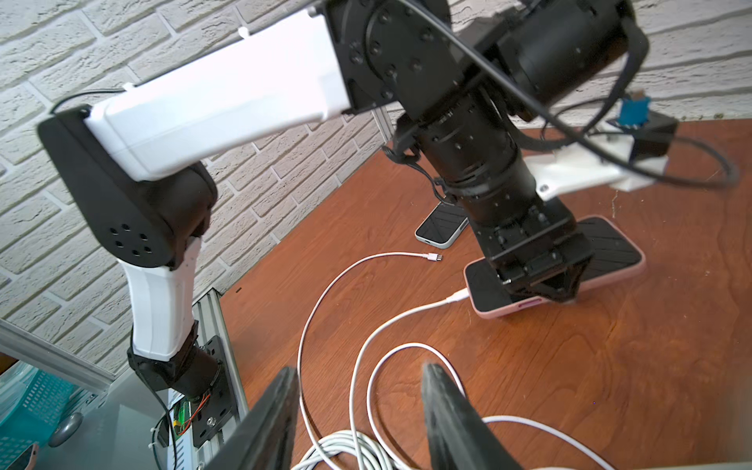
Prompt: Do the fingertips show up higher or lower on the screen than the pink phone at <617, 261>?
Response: lower

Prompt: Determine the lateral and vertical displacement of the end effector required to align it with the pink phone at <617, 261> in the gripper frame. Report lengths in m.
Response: 0.233 to the right, then 0.045 down

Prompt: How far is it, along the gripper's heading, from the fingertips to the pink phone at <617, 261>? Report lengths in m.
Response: 0.146

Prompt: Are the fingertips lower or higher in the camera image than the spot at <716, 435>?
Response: higher

